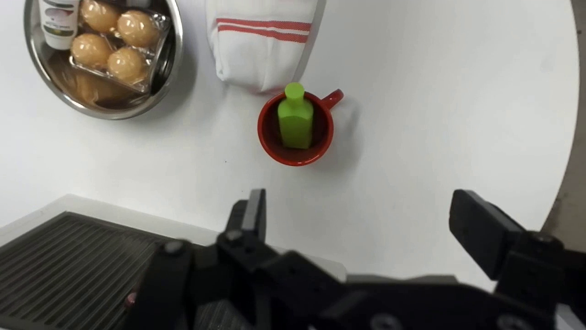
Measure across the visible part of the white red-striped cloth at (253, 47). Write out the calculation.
True size: about 13.3 cm
Edge pixels: (209, 47), (312, 47)
Size in the image = 312 - 209 = 103 px
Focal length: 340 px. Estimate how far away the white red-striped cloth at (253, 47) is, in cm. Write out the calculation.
Depth = focal length * true size / size in the image = 340 * 13.3 / 103 = 43.9 cm
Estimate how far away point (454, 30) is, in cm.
43.1
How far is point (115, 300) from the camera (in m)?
0.367
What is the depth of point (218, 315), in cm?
37.0
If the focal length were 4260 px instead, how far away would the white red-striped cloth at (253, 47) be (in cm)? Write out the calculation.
Depth = focal length * true size / size in the image = 4260 * 13.3 / 103 = 550.1 cm
